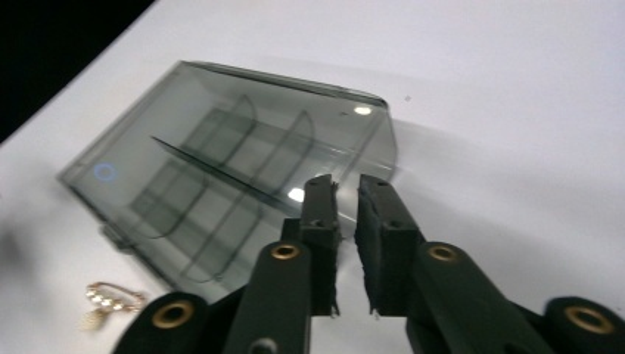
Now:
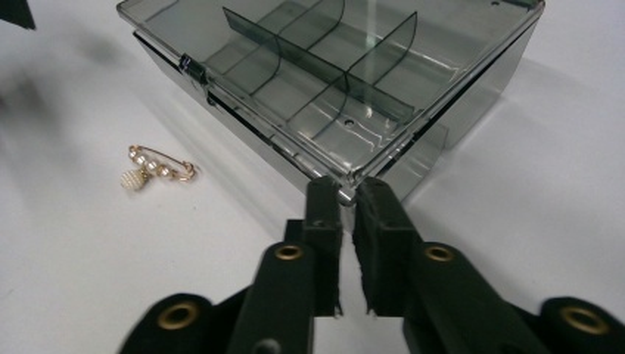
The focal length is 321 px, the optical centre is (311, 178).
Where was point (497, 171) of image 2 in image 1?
hidden
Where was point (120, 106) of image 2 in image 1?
[82, 244]
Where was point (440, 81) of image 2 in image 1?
[342, 165]
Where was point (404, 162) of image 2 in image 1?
hidden
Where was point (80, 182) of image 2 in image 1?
[50, 329]
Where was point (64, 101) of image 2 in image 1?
[36, 247]
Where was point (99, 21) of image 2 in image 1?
[64, 160]
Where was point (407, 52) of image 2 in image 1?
[313, 141]
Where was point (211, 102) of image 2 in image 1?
[132, 247]
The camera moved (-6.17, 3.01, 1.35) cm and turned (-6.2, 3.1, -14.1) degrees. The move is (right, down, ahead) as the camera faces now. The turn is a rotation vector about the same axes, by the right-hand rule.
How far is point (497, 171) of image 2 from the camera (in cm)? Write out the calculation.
Same point in image 1: hidden, so can't triangulate
Depth ~ 15.1 cm
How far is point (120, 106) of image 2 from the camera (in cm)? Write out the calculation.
Same point in image 1: (82, 244)
Lens distortion: small
Without the rotation = (82, 244) rotated by (6.2, -3.1, 14.1) degrees = (51, 149)
Disparity in x = 51 - 120 = -69 px
Pixels from centre = 51 - 311 = -260 px
Depth = (focal length * move right - pixels from centre * move ahead) / disparity = (321 * (-6.17) - (-260) * 1.35) / (-69) = (-1980.57 - (-351)) / (-69) = -1629.57 / (-69) = 23.6 cm
